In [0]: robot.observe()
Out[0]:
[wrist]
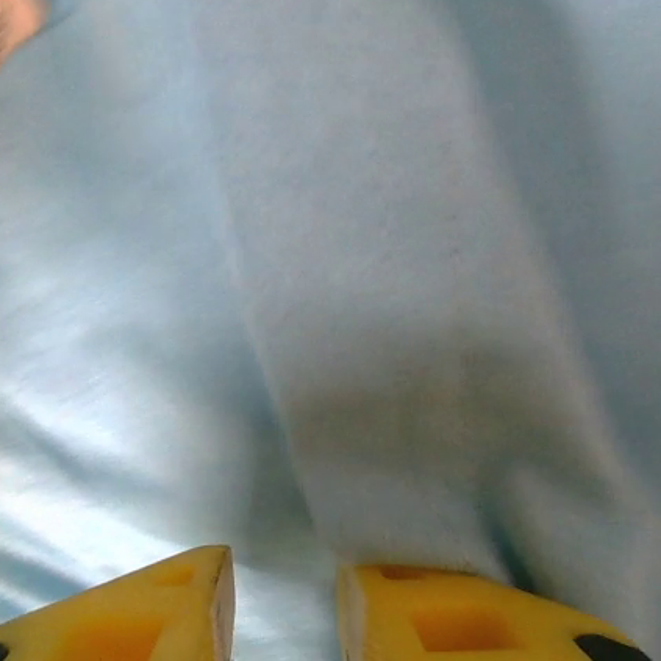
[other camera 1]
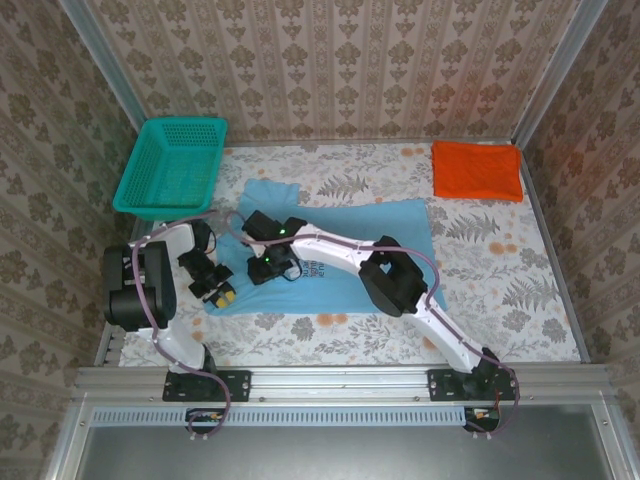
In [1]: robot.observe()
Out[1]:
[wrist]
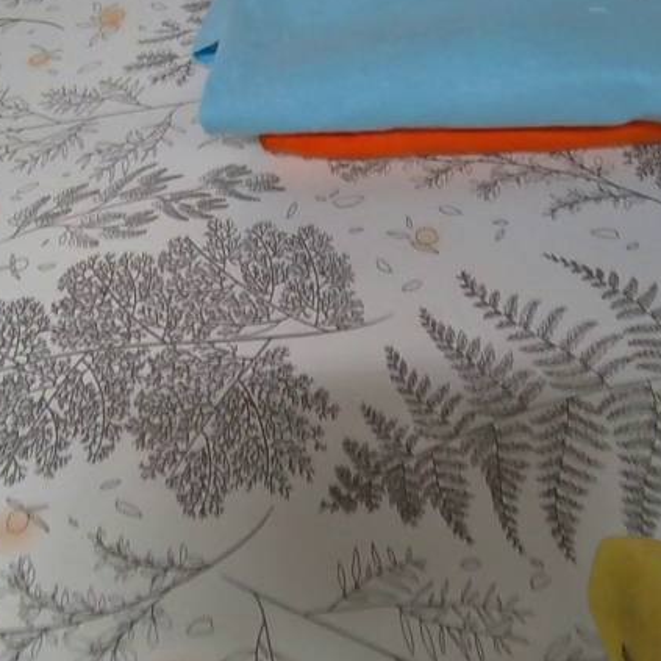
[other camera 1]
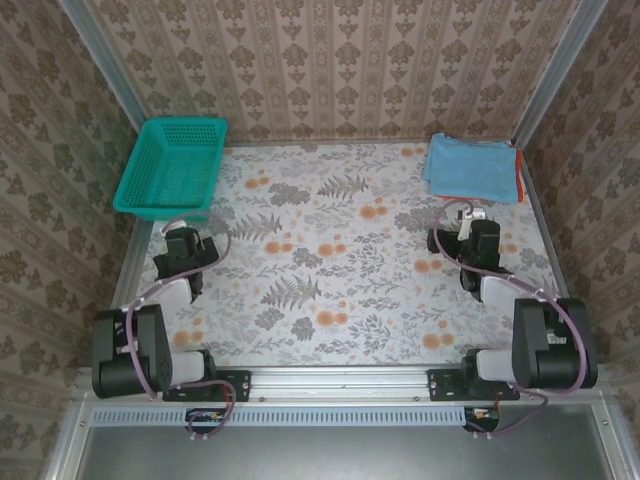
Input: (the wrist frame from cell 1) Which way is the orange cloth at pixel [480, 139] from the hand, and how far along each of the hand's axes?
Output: 7.1 centimeters right, 4.4 centimeters up, 15.7 centimeters forward
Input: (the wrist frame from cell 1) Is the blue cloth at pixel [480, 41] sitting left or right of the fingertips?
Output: Right
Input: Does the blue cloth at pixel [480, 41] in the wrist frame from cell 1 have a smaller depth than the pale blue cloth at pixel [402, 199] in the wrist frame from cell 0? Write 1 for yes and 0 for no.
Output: 0
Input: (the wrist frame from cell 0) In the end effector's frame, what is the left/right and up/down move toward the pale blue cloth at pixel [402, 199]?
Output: 1.5 centimeters right, 5.4 centimeters up
